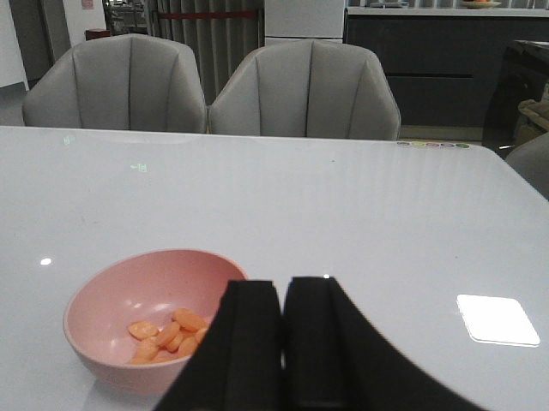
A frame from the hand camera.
dist the surface at (151, 348) to the surface at (379, 193)	41.1 cm
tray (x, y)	not found
Euclidean the pink bowl at pixel (121, 300)–the surface at (376, 372)	32.9 cm
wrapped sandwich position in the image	wrapped sandwich not found
dist the surface at (21, 288) to the surface at (401, 196)	49.2 cm
